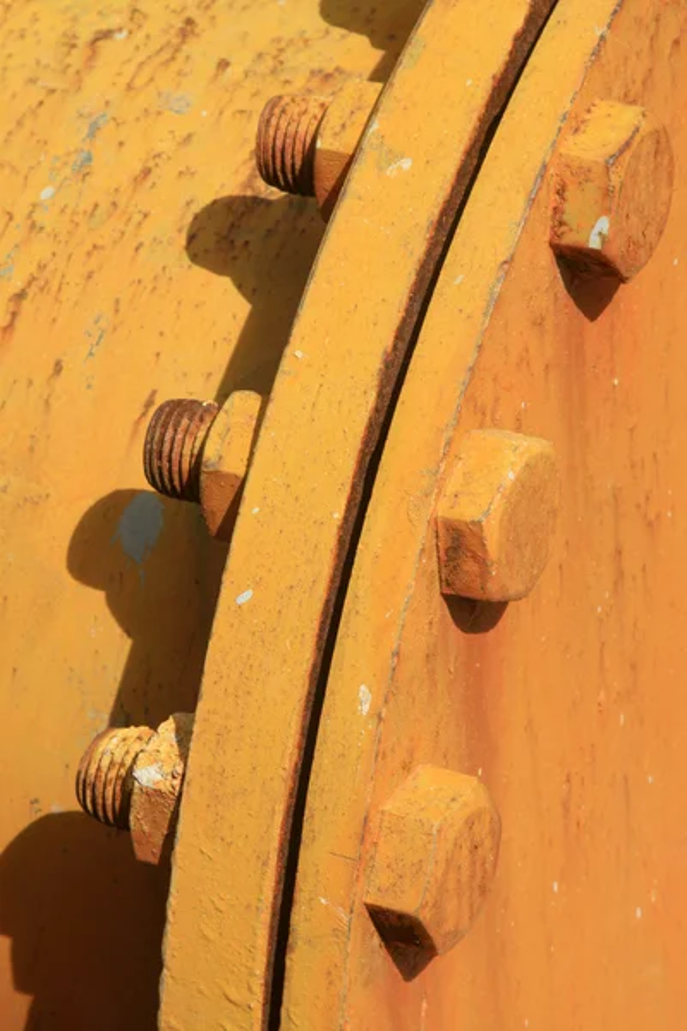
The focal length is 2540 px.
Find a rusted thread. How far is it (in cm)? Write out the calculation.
Location: (177, 447)
Edges: (169, 497), (188, 401)
Apparent size = sqrt((188 - 169)^2 + (497 - 401)^2) = 98 px
True size: about 2.1 cm
Depth = focal length * true size / apparent size = 2540 * 2.1 / 98 = 54.4 cm
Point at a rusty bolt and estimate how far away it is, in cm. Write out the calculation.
Location: (431, 861)
Edges: (411, 952), (452, 772)
Apparent size = sqrt((452 - 411)^2 + (952 - 772)^2) = 185 px
True size: about 3.6 cm
Depth = focal length * true size / apparent size = 2540 * 3.6 / 185 = 49.4 cm
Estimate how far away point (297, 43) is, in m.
0.644
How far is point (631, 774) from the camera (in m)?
0.579
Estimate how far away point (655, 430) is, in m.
0.571
